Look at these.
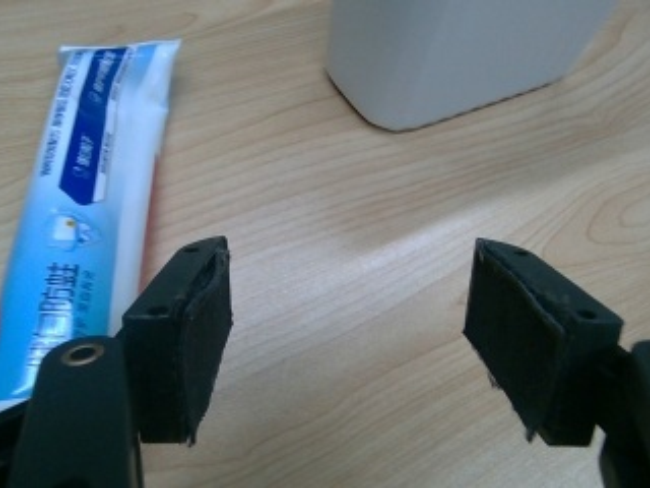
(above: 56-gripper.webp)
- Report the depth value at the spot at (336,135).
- 219 millimeters
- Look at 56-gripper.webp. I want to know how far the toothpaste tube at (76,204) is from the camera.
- 139 millimeters
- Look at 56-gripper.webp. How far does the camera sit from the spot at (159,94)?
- 201 millimeters
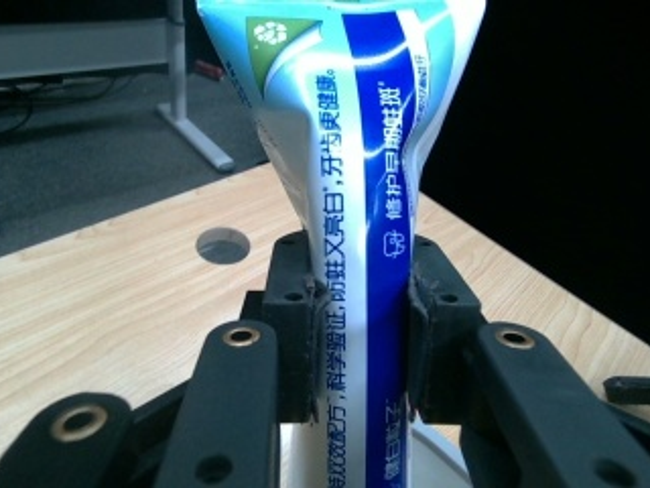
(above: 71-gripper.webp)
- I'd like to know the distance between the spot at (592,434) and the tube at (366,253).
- 43 millimeters
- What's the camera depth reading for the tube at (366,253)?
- 81 millimeters
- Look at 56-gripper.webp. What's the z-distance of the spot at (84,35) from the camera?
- 237 millimeters
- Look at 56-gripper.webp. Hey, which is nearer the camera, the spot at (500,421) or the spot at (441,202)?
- the spot at (500,421)
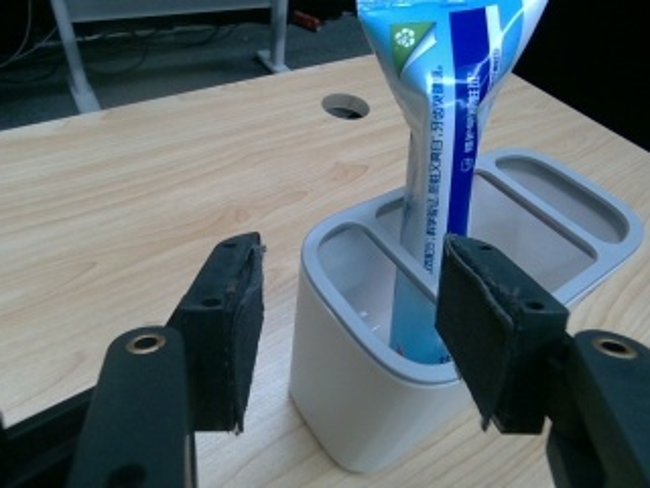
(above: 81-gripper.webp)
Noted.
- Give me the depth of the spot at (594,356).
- 65 millimeters
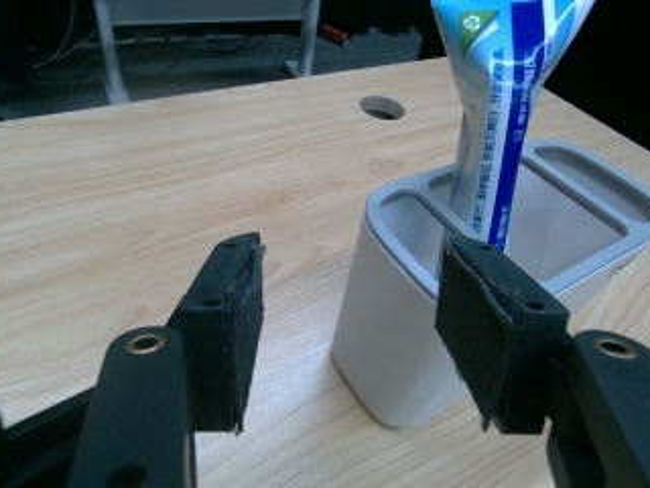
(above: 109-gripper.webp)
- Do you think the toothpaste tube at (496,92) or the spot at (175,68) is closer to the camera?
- the toothpaste tube at (496,92)
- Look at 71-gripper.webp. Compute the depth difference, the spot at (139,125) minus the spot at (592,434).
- 1575 millimeters
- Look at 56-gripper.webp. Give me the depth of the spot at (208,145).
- 205 millimeters
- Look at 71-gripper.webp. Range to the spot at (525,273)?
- 467 millimeters
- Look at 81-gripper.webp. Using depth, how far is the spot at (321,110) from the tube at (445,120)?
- 318 millimeters
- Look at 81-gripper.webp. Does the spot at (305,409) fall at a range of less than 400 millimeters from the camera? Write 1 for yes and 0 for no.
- 1
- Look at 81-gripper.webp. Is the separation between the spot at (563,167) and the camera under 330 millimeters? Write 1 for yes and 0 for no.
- 1
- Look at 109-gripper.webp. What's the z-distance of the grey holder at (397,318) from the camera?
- 184 millimeters
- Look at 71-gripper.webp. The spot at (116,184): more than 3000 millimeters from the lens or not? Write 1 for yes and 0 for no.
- 0
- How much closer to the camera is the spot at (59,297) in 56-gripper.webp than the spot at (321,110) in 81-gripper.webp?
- 318 millimeters
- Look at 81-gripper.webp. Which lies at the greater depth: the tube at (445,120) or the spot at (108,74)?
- the spot at (108,74)
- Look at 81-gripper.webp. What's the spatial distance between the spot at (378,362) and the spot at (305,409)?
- 100 millimeters
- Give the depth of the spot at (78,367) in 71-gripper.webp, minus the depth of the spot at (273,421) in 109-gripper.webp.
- 62 millimeters
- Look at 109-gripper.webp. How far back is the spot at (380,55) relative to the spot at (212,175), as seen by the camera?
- 1784 millimeters
